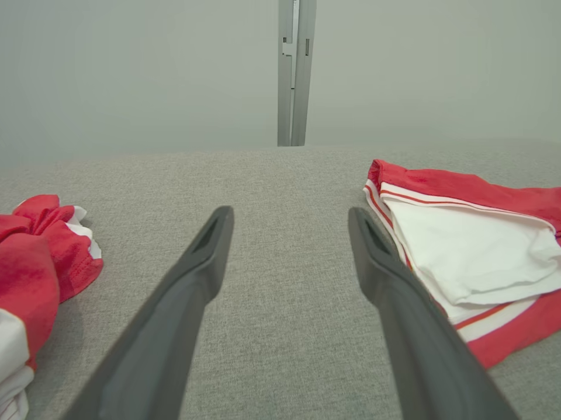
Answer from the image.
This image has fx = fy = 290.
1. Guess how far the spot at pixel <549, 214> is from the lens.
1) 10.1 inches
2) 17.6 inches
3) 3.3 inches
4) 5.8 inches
1
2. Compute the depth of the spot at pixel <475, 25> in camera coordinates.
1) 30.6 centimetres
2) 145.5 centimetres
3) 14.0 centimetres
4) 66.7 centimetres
4
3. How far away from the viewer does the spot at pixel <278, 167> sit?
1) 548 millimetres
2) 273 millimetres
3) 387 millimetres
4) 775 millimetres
3
